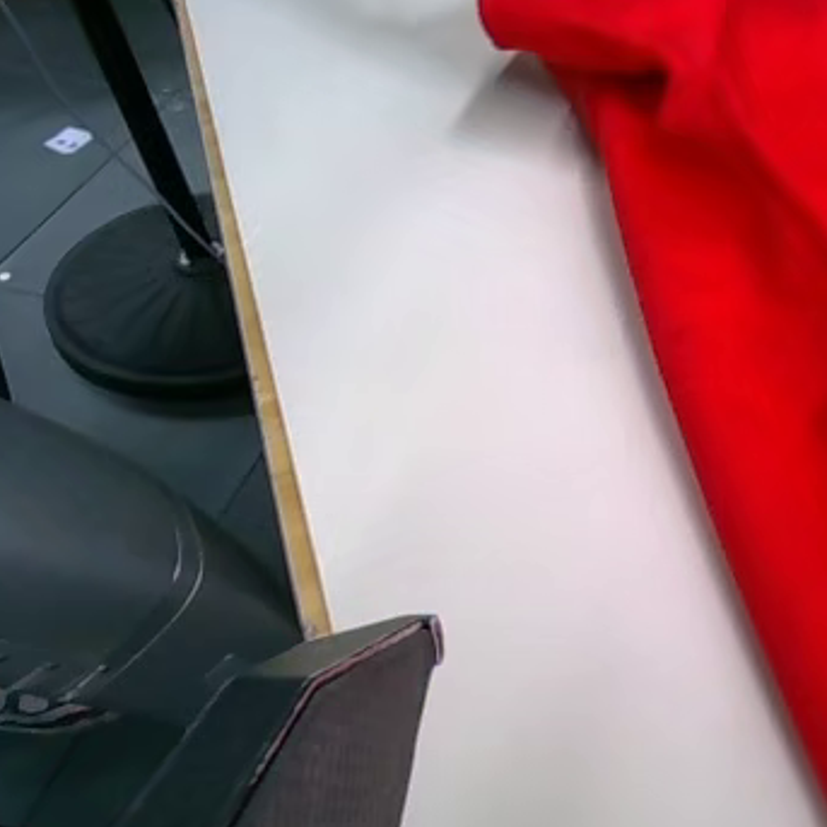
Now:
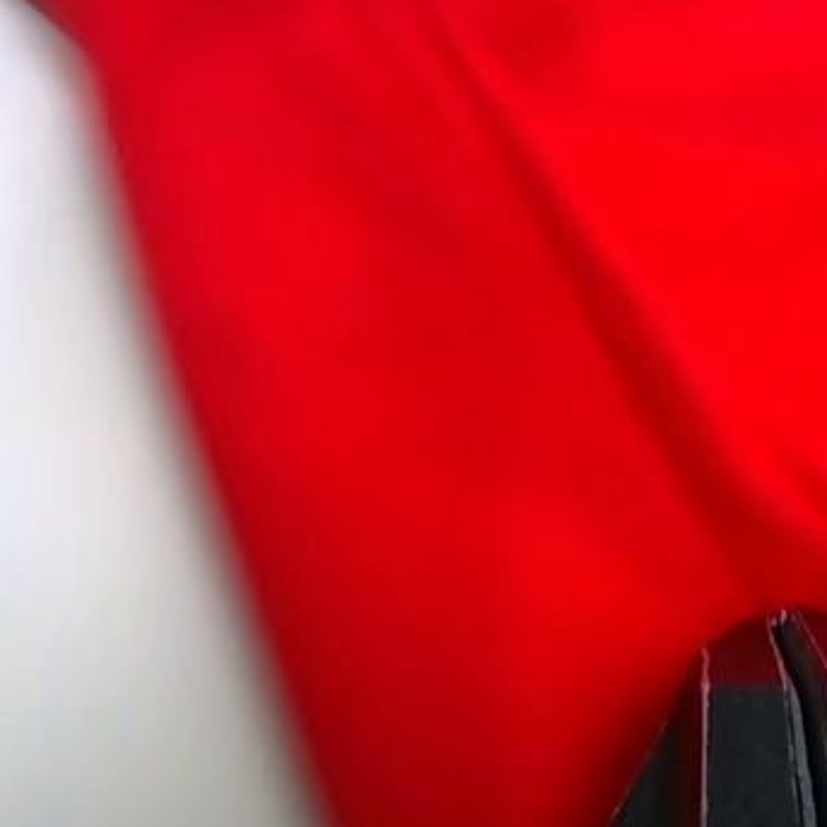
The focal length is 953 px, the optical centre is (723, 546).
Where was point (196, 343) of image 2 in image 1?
[682, 318]
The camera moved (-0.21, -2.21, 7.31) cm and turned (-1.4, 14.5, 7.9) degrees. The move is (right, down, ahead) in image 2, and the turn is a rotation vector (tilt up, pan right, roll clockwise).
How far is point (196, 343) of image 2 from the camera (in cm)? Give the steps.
Match in image 1: (682, 318)
Lens distortion: small
Corrected for the turn = (682, 318) rotated by (1.4, -14.5, -7.9) degrees = (397, 307)
Disparity in x = 397 - 196 = 201 px
Pixels from centre = 397 - 723 = -326 px
Depth = (focal length × move right - pixels from centre × move ahead) / disparity = (953 × (-0.21) - (-326) × 7.31) / 201 = (-200.13 - (-2383.06)) / 201 = 2182.93 / 201 = 10.9 cm
